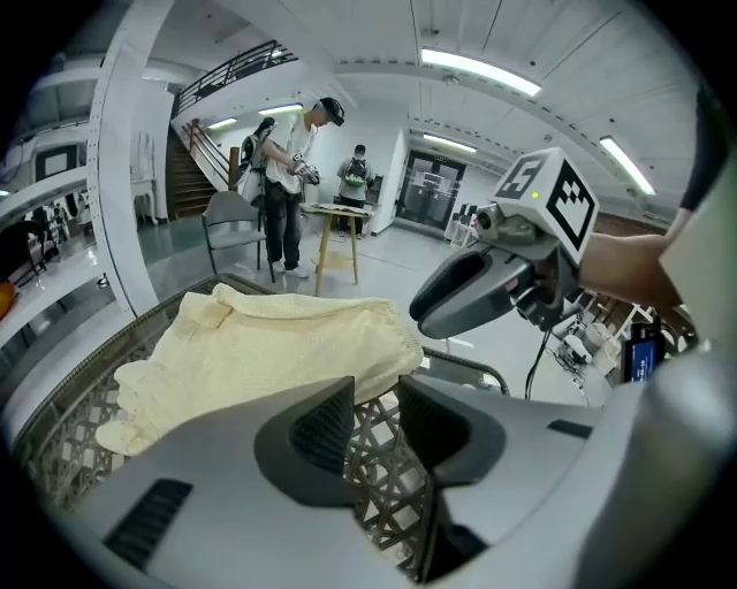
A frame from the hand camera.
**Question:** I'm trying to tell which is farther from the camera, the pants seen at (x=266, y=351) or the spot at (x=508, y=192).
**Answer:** pants seen at (x=266, y=351)

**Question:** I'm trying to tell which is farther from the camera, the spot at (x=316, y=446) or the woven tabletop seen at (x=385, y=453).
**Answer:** woven tabletop seen at (x=385, y=453)

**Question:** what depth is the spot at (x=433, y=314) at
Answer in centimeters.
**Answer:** 14

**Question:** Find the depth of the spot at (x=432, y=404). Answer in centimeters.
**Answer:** 8

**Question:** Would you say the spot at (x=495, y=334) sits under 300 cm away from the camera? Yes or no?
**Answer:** yes

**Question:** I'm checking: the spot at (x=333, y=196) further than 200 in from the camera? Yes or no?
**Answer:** no

